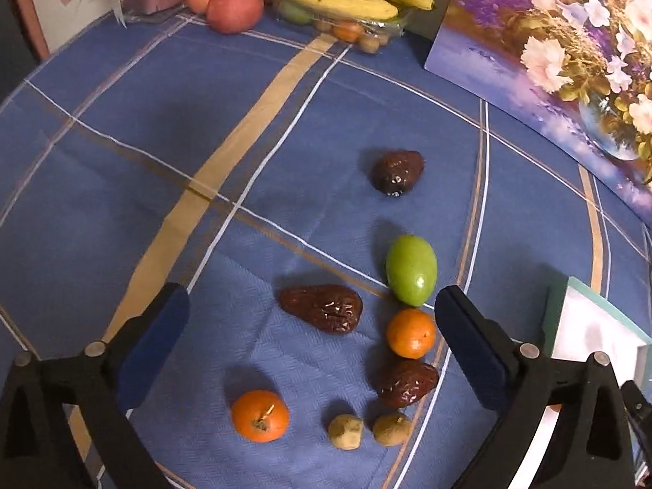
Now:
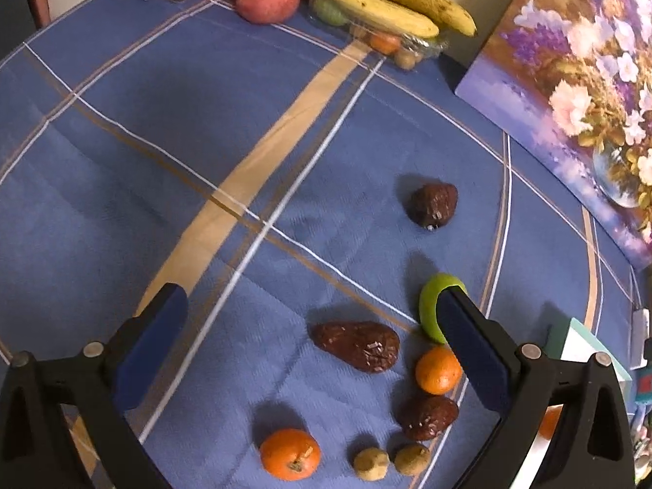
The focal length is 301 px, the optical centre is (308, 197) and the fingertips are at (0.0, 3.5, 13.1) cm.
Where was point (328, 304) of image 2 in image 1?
[293, 270]
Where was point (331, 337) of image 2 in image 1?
[292, 299]
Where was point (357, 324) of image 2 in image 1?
[319, 286]
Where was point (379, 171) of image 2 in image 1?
[341, 148]
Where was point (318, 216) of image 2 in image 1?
[282, 194]
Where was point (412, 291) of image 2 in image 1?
[380, 257]
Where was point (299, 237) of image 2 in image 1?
[265, 214]
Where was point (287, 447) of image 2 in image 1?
[253, 405]
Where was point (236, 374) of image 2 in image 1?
[210, 339]
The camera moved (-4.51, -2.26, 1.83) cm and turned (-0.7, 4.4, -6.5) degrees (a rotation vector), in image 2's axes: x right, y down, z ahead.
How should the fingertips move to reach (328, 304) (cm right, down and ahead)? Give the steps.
In image 1: (293, 270)
Lens distortion: small
With the camera's turn undone = (293, 270) rotated by (0.7, -4.4, 6.5) degrees = (262, 263)
Parallax in x = 262 - 328 = -66 px
Pixels from centre = 262 - 308 = -46 px
Depth = (focal length * move right - pixels from centre * move ahead) / parallax = (301 * (-4.51) - (-46) * 1.83) / (-66) = (-1357.51 - (-84.18)) / (-66) = -1273.33 / (-66) = 19.3 cm
Right of the camera ≈ 1.3 cm
Down from the camera ≈ 7.2 cm
From the fingertips = (right, down, depth) - fingertips = (1.3, 7.2, 19.3) - (0.0, 3.5, 13.1) = (1.3, 3.7, 6.2) cm
Would the fingertips close on that exact spot? no
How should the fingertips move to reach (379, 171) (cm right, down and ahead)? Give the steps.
In image 1: (341, 148)
Lens distortion: small
With the camera's turn undone = (341, 148) rotated by (0.7, -4.4, 6.5) degrees = (323, 147)
Parallax in x = 323 - 379 = -56 px
Pixels from centre = 323 - 308 = 15 px
Depth = (focal length * move right - pixels from centre * move ahead) / parallax = (301 * (-4.51) - 15 * 1.83) / (-56) = (-1357.51 - 27.45) / (-56) = -1384.96 / (-56) = 24.7 cm
Right of the camera = (x - centre x) * depth / focal length = (379 - 308) * 24.7 / 301 = 5.8 cm
Down from the camera = (y - centre y) * depth / focal length = (171 - 197) * 24.7 / 301 = -2.1 cm
From the fingertips = (right, down, depth) - fingertips = (5.8, -2.1, 24.7) - (0.0, 3.5, 13.1) = (5.8, -5.6, 11.6) cm
Would the fingertips close on that exact spot? no
